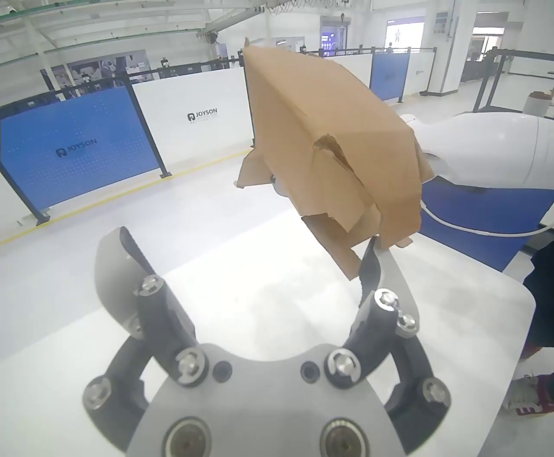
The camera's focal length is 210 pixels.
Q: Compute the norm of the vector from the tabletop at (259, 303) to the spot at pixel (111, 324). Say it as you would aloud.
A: Twelve inches.
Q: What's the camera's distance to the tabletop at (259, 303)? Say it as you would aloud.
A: Seventeen inches.
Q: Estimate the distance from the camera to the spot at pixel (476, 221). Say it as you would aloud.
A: Twenty-one inches.
